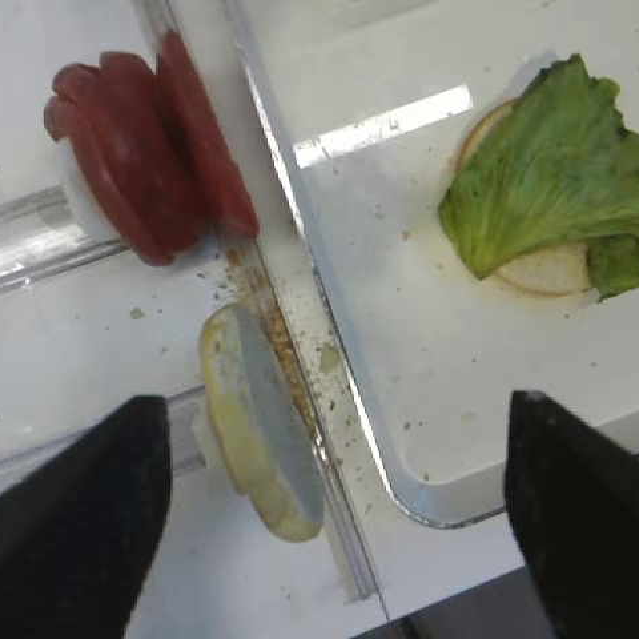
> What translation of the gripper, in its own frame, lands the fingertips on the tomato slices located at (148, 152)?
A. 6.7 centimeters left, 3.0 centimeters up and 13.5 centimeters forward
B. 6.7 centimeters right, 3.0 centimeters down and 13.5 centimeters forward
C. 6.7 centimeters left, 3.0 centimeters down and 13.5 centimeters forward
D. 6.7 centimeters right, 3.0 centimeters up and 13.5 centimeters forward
A.
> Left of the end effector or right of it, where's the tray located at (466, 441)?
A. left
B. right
B.
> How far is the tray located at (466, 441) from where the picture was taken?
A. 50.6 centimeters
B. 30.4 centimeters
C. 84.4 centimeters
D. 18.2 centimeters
B.
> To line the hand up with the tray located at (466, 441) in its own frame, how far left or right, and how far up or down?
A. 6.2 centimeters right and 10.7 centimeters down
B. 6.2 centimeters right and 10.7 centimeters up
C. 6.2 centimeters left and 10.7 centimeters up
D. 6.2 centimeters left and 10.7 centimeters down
A.
